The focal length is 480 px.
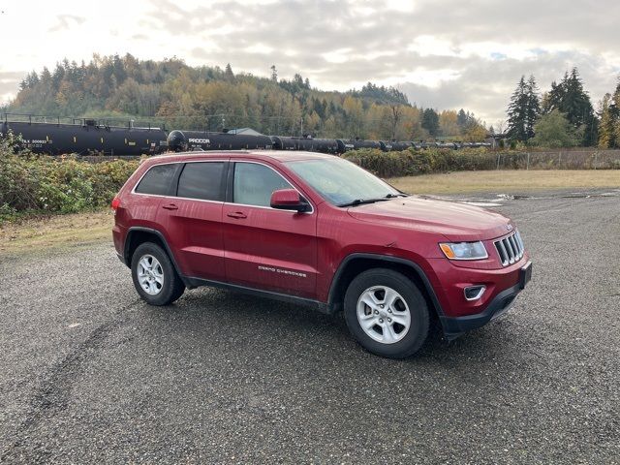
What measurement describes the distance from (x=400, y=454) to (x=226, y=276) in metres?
2.78

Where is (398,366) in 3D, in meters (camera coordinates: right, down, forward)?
(0.77, 1.17, 4.14)

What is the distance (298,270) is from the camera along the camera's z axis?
180 inches

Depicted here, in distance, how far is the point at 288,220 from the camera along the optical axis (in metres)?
4.62

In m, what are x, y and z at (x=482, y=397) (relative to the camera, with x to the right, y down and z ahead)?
(1.32, 1.26, 3.64)

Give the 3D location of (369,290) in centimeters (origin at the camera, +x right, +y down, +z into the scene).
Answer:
(53, 52, 426)

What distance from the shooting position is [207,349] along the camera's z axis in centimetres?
460

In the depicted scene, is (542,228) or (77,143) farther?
(77,143)

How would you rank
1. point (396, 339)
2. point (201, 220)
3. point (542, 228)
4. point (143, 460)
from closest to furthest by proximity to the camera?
point (143, 460) → point (396, 339) → point (201, 220) → point (542, 228)

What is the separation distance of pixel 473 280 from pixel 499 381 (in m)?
0.85

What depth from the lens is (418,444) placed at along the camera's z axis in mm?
3096

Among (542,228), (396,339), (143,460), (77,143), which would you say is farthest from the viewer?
(77,143)

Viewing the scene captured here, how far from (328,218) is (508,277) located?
165cm

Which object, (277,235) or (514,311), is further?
(514,311)

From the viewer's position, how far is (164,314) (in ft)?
18.5

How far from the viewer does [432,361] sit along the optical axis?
423 cm

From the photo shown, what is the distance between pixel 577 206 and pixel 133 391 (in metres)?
15.8

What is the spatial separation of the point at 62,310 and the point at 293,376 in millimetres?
3434

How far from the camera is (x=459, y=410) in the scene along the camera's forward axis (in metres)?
3.47

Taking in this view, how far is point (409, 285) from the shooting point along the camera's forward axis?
4051mm

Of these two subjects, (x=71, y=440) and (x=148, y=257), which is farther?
(x=148, y=257)

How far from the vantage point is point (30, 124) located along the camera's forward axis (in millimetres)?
25094

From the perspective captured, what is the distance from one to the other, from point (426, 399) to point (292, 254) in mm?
1803
